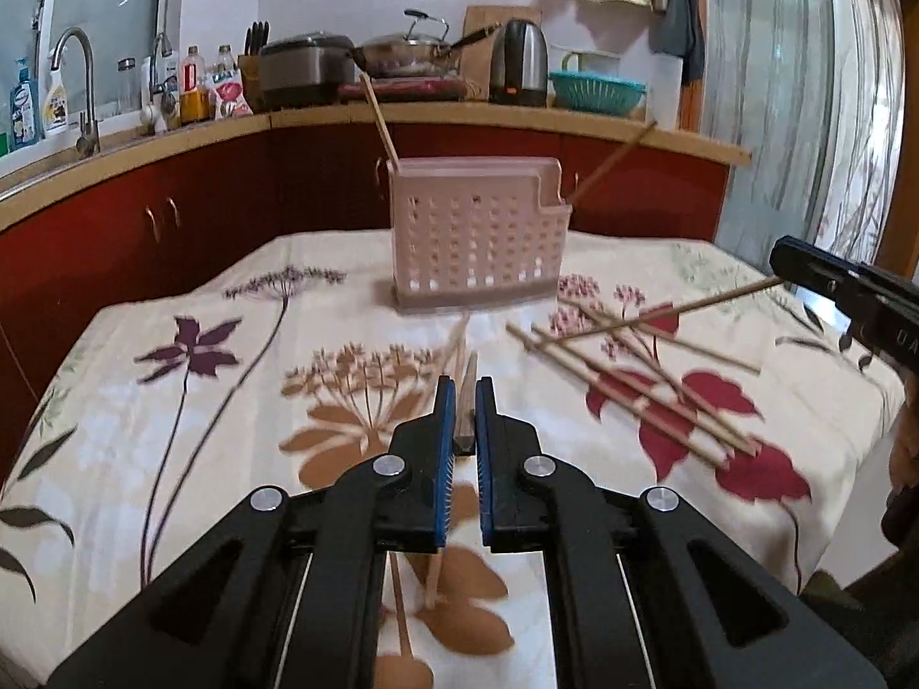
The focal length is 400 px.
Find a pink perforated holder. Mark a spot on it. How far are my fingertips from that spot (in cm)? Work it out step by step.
Where the fingertips would meet: at (465, 396), depth: about 13.1 cm
Pink perforated holder: at (475, 238), depth: about 37.2 cm
Forward = object depth - fingertip depth = 37.2 - 13.1 = 24.1 cm
Right of the fingertips: about 0.9 cm
Down from the fingertips: about -8.7 cm
Total distance = sqrt(forward^2 + right^2 + down^2) = sqrt(24.1^2 + 0.9^2 + (-8.7)^2) = 25.6 cm
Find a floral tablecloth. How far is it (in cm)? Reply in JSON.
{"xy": [210, 391], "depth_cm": 27.6}
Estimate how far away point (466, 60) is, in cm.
112.4
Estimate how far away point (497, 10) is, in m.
1.06
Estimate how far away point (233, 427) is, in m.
0.25
